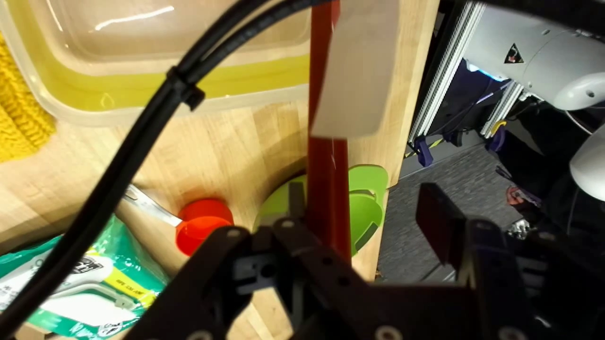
What's the as-the-crow-flies distance from the spot at (266, 131) to the spot at (362, 241)?
a. 7.1 centimetres b. 23.8 centimetres c. 13.1 centimetres d. 3.9 centimetres
Answer: b
How much distance separates the camera from the spot at (125, 213)?
a. 25.5 centimetres b. 62.5 centimetres c. 39.9 centimetres
Answer: c
The spot at (362, 241) or the spot at (488, 25): which one is nearer the camera?
a. the spot at (362, 241) b. the spot at (488, 25)
Answer: a
Depth estimate for the spot at (487, 327), please.
a. 12.0 centimetres b. 4.3 centimetres c. 7.2 centimetres d. 2.6 centimetres
Answer: c
